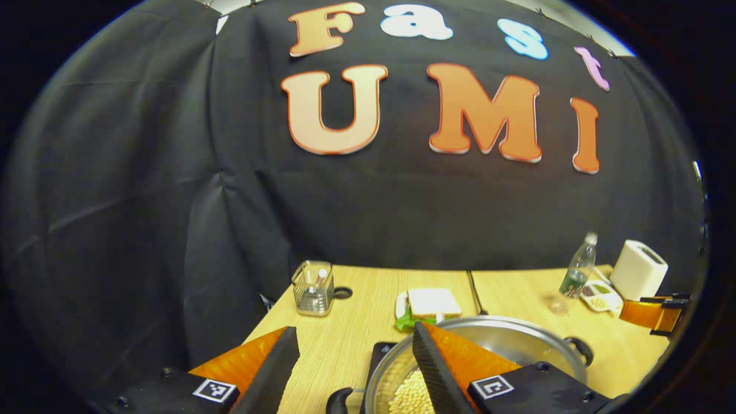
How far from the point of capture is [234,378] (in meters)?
0.063

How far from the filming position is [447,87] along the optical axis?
1.819 feet

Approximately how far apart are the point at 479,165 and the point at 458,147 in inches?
3.15

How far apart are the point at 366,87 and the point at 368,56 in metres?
0.120

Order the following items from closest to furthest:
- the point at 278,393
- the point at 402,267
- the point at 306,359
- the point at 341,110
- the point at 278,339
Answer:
the point at 278,393
the point at 278,339
the point at 306,359
the point at 341,110
the point at 402,267

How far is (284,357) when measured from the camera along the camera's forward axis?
102 millimetres

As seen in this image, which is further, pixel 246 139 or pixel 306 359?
pixel 246 139

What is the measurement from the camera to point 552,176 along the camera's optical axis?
555mm

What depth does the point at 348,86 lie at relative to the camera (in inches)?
23.79

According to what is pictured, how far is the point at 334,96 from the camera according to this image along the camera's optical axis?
2.038 ft

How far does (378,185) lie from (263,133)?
0.406 m

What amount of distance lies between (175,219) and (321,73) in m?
0.619

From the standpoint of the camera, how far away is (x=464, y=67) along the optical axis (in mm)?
522

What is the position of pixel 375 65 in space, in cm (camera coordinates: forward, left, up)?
(57.2, -3.0, 45.4)

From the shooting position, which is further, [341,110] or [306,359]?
[341,110]

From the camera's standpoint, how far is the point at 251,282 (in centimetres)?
78.6

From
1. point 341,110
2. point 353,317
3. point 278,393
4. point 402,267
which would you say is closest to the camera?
point 278,393

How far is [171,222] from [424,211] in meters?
0.708

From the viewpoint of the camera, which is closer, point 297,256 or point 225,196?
point 225,196

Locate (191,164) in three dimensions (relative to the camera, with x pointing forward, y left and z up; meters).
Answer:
(0.553, 0.502, 0.156)

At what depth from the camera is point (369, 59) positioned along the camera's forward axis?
56.8 centimetres

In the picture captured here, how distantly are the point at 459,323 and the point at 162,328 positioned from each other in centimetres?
69.0

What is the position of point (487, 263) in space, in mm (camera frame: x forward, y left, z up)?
(689, -387, -195)
